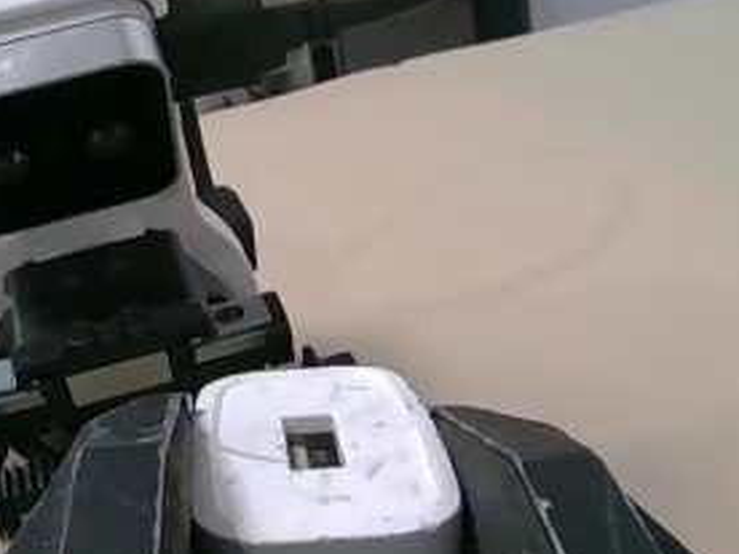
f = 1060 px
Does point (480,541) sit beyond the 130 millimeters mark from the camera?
no
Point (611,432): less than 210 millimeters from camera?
no
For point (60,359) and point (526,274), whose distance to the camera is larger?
Point (526,274) is the farther one.
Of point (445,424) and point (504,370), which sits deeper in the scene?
Point (504,370).
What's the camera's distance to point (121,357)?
Estimated at 179 millimeters.
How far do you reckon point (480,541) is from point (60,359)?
The distance is about 112 millimeters.
